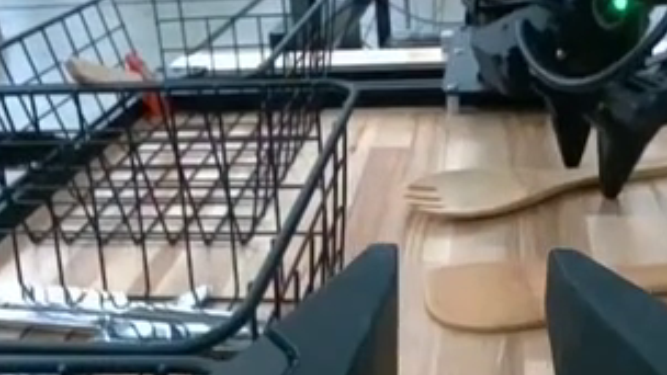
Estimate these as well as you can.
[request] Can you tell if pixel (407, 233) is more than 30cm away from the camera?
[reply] Yes
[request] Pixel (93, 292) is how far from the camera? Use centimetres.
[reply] Pixel (93, 292) lies at roughly 45.0cm from the camera.
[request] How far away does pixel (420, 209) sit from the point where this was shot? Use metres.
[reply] Seen from the camera, pixel (420, 209) lies at a depth of 0.504m.
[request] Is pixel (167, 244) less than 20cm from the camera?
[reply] No
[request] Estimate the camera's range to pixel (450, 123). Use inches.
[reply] The distance from the camera to pixel (450, 123) is 24.9in.
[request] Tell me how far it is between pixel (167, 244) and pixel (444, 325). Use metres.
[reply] Straight-line distance, pixel (167, 244) to pixel (444, 325): 0.210m.
